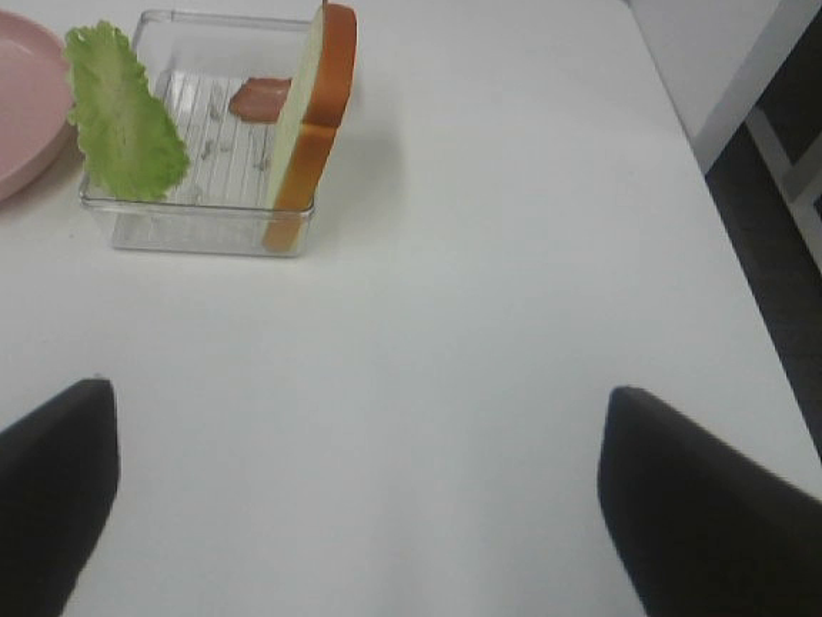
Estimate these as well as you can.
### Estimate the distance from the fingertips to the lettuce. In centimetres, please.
roughly 37.8 centimeters

